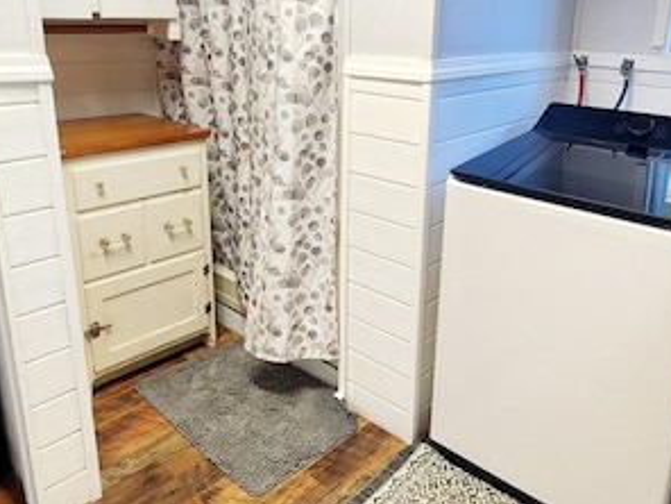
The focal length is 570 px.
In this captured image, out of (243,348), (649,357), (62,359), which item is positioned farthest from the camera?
(243,348)

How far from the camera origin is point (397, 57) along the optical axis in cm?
153

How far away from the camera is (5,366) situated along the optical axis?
1.53 meters

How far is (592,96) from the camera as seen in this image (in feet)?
6.79

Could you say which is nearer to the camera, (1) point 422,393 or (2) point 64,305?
(2) point 64,305

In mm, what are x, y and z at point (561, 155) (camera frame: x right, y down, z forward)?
(705, -307, 1702)

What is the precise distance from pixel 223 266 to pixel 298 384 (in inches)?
23.9

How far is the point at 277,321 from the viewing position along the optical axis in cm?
207

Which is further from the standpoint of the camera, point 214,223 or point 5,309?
point 214,223

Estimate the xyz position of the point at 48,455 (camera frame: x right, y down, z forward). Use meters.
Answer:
(-0.72, 0.50, 1.59)

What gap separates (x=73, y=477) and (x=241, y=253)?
3.11 feet

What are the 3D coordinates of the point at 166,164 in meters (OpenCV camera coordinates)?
(-0.58, -0.32, 2.03)

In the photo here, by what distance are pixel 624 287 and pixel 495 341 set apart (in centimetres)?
39

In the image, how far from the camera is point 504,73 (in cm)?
174

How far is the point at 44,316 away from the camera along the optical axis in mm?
1474

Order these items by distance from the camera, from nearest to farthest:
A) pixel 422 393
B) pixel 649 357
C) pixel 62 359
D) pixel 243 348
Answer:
1. pixel 649 357
2. pixel 62 359
3. pixel 422 393
4. pixel 243 348

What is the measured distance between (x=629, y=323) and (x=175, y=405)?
58.0 inches

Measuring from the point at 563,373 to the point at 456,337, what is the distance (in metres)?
0.31

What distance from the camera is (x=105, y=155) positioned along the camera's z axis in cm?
187

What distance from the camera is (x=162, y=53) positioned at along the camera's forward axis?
2383 mm

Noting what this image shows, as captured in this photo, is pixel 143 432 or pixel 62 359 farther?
pixel 143 432

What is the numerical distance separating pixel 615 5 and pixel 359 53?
3.44 ft

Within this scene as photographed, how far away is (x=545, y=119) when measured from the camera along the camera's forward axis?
6.18ft
